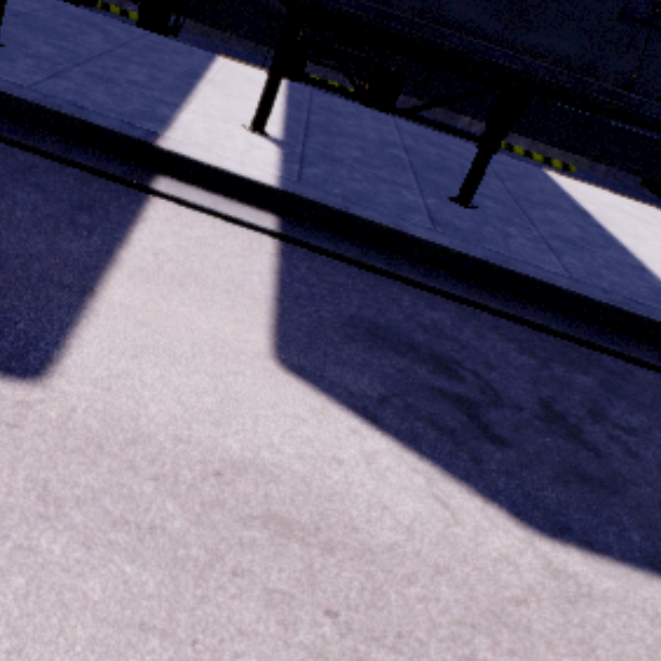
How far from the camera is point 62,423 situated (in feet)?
10.1

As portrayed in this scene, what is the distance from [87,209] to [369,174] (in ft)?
11.1

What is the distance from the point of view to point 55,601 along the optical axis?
7.77 feet

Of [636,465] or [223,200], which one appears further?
[223,200]

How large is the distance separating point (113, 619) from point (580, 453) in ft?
10.3

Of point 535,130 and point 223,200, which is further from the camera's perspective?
point 535,130

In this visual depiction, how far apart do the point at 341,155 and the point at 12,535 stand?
606 cm

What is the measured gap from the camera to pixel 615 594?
12.0 ft

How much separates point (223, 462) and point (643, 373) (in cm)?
411

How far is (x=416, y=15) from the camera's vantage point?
3.90m

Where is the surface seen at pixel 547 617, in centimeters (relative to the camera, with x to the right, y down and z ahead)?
(85, 116, 333)

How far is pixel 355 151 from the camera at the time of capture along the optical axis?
326 inches

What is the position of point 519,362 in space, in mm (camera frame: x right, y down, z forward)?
(1262, 198, 5560)

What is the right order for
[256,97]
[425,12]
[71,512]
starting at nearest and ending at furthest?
[71,512], [425,12], [256,97]

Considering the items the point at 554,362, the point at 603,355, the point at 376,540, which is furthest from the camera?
the point at 603,355

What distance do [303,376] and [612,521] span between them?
5.66 feet

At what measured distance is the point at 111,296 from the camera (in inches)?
163

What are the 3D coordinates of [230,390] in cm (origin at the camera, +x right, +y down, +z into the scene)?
(-53, 30, 381)

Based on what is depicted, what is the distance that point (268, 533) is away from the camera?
305cm

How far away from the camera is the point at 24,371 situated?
326 centimetres

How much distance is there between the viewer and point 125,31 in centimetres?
980

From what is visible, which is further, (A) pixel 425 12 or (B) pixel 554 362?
(B) pixel 554 362

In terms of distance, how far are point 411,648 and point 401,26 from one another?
2.91 m
